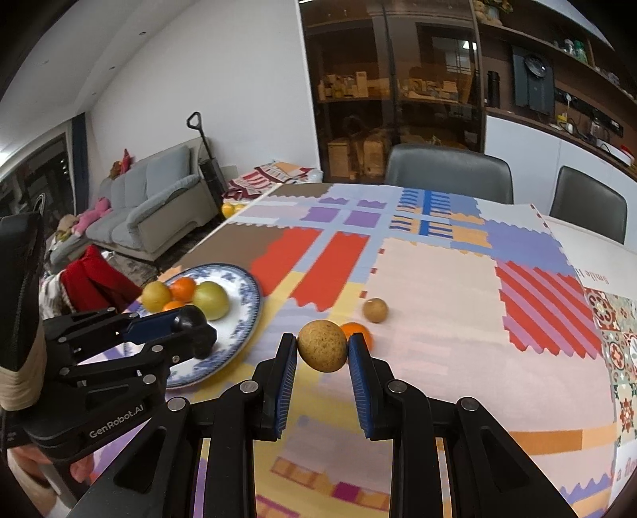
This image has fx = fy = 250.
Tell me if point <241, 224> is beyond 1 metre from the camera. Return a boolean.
False
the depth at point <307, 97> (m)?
1.255 metres.
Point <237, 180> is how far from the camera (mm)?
1449 millimetres.
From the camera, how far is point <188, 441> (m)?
0.054 metres.
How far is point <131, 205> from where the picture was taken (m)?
2.176 metres.
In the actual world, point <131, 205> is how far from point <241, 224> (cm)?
276.7 centimetres.
